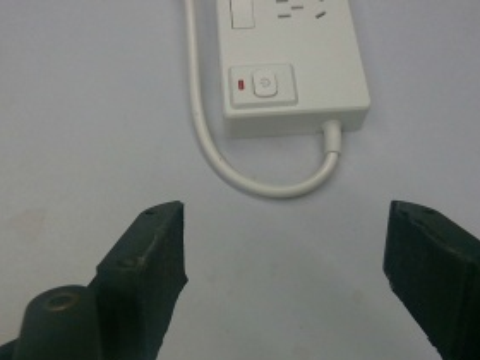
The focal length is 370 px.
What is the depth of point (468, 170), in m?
0.226
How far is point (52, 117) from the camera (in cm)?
23.6
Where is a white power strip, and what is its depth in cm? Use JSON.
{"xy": [294, 79], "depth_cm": 21.7}
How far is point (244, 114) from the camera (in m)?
0.210
